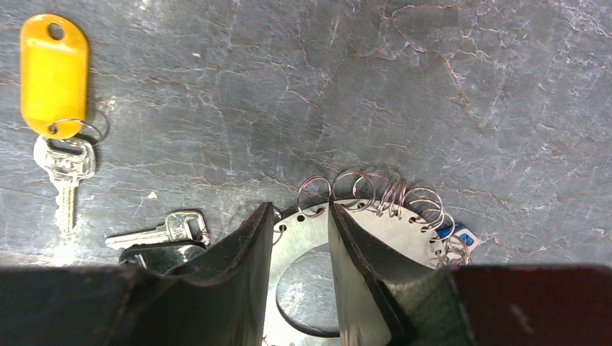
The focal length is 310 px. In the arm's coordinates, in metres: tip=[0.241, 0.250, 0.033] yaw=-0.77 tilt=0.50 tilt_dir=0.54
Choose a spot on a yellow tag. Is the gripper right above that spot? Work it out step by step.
Yellow tag: pixel (54, 41)
Going straight down, the gripper lands at: (295, 191)
Error right in the picture ≈ -0.094 m
Error up in the picture ≈ 0.076 m
Picture right, in the arm's axes = (cos(yaw), sin(yaw)) = (cos(-0.77), sin(-0.77)) = (0.718, -0.696)
Picture up, in the arm's axes = (-sin(yaw), cos(yaw)) = (0.696, 0.718)
Move = error right × picture right + error up × picture up = -0.094 × (0.718, -0.696) + 0.076 × (0.696, 0.718) = (-0.015, 0.120) m
Target = tip + move = (0.241, 0.250) + (-0.015, 0.120) = (0.226, 0.370) m
Distance to move = √((-0.015)² + 0.120²) = 0.121 m
Lined up (within 0.02 m)? 0.121 ≥ 0.02, so no
